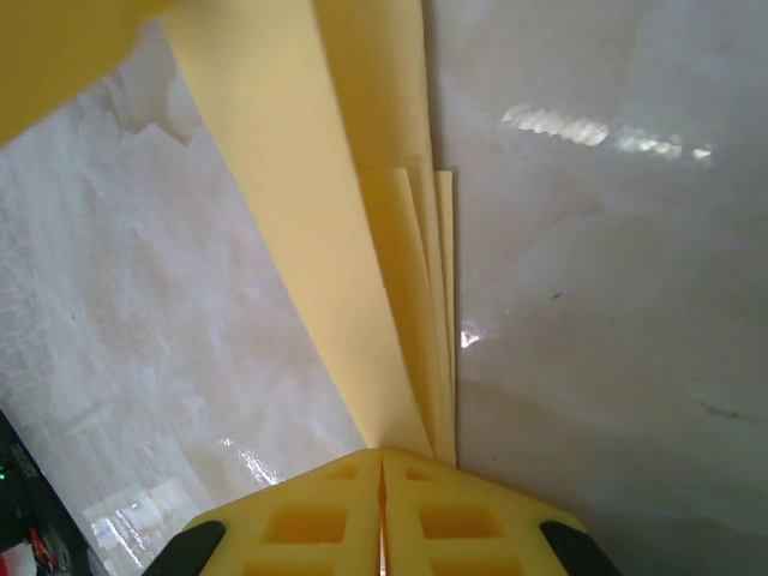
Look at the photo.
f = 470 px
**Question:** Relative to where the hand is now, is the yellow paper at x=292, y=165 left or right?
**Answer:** Left, no doubt.

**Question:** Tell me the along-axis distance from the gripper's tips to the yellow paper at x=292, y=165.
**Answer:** Estimated 1.5 centimeters.

